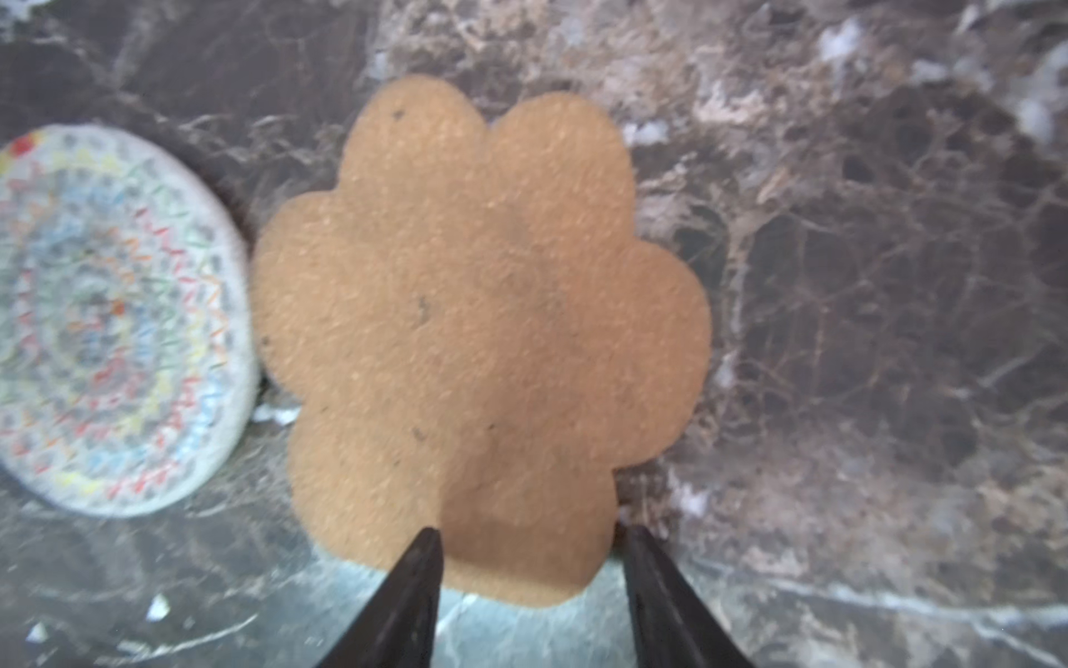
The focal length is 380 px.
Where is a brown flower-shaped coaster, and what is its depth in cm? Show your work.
Pixel: (487, 339)
Edges: (253, 273), (699, 390)
Size in the image = sqrt((699 - 253)^2 + (390 - 273)^2) = 461 px
Real size ≈ 11.9 cm
Depth = focal length * real size / size in the image = 380 * 11.9 / 461 = 9.8 cm
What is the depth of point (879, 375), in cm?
9.0
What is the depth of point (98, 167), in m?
0.102
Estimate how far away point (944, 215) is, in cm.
8.5
